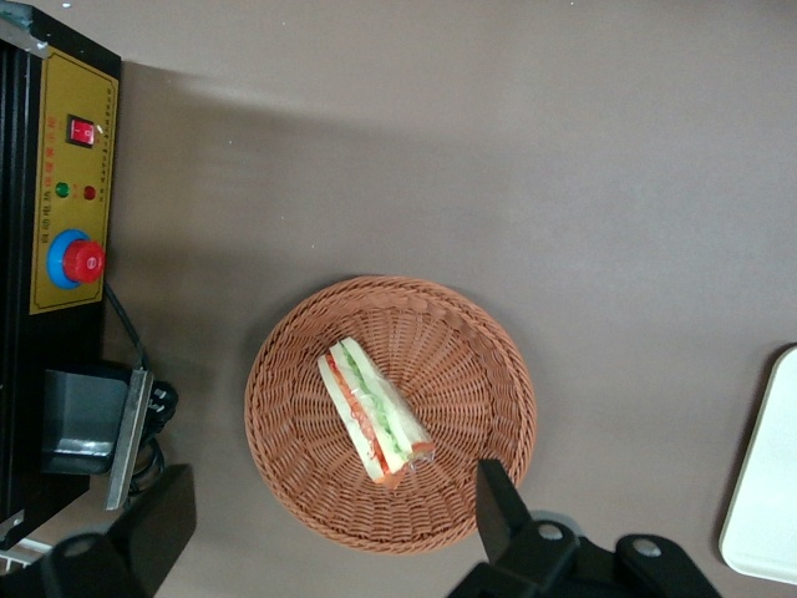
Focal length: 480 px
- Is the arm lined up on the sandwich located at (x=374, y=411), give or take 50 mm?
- no
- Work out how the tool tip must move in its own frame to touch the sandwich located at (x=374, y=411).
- left by 1.2 cm, then down by 8.9 cm, then forward by 26.5 cm
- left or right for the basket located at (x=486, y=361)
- right
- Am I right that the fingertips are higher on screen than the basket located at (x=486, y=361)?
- no
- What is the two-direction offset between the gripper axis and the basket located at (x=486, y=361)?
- right by 10.2 cm, then down by 6.3 cm
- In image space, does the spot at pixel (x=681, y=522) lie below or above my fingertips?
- below
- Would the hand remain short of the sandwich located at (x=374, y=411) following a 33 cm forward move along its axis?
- no
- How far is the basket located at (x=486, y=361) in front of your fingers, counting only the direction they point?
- 33.4 cm
